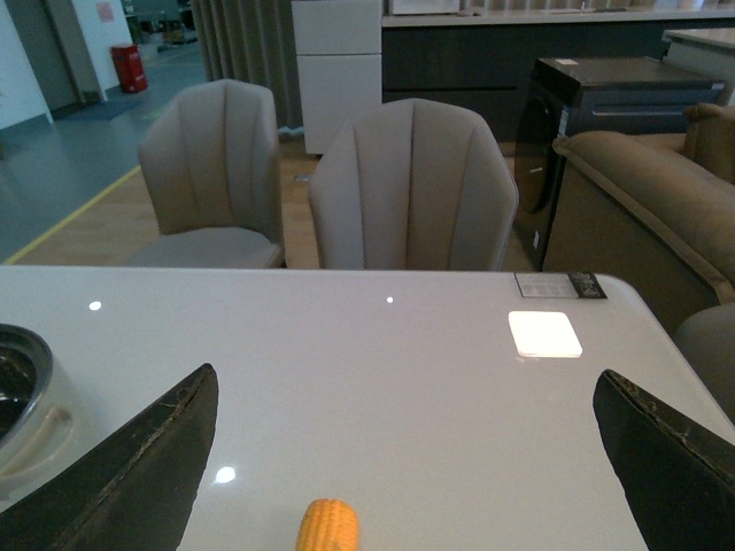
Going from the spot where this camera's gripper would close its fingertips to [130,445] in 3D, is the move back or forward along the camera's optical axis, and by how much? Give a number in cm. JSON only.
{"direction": "back", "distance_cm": 2.7}

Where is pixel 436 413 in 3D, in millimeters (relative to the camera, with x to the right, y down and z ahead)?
(82, 158, 544)

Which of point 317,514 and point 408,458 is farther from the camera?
point 408,458

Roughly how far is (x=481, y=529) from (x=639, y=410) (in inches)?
15.71

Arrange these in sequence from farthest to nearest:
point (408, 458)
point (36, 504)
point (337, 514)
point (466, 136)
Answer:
point (466, 136) → point (408, 458) → point (337, 514) → point (36, 504)

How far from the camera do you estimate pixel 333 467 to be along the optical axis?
480 millimetres

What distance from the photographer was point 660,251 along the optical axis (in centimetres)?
116.4

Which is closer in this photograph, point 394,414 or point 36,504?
point 36,504

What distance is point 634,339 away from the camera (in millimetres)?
658

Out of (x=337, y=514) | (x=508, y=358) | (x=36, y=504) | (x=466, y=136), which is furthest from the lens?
(x=466, y=136)

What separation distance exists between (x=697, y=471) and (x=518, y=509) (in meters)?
0.42

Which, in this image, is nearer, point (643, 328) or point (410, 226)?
point (643, 328)

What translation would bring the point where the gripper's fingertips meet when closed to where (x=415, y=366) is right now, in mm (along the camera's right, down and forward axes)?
(56, 93, 515)

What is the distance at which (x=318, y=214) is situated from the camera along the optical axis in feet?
3.32

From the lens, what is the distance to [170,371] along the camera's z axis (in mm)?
610

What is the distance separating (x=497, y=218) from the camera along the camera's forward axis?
1003 millimetres

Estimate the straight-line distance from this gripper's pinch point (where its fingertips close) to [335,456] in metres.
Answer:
0.43

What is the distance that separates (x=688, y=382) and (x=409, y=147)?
27.55 inches

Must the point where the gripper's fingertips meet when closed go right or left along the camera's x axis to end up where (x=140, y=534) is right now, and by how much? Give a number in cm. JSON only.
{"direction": "left", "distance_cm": 4.4}

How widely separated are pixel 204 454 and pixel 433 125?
3.293ft

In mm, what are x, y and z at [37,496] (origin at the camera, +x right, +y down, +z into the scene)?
(-46, 30, 63)

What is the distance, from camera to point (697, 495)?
73mm

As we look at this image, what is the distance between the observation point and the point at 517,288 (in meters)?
0.78

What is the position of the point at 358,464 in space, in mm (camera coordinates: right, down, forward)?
(-10, 195, 484)

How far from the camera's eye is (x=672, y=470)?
0.254 ft

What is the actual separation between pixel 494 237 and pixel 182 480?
99.7 centimetres
